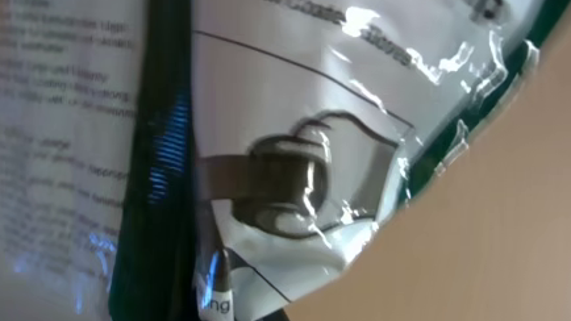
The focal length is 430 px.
How far from the surface at (387, 255) is the surface at (480, 305), in centimeters? No need to be exact. Say it as you would aloud. Ten centimetres.
How far from the surface at (437, 208) is the surface at (524, 238), in centimeters? No need to be exact. Say it as you would aloud. Eight centimetres.
How far from the surface at (524, 301) is the surface at (565, 269), in centimeters? No need to be exact. Say it as you would aloud. Four centimetres.
what depth is the surface at (561, 166) at
I need it in centimeters. No need to be exact. Say it as you would aloud. Thirty-one centimetres.
Camera distance of the surface at (437, 208), in centimeters? No need to be exact. Say it as you would aloud. Thirty-one centimetres.
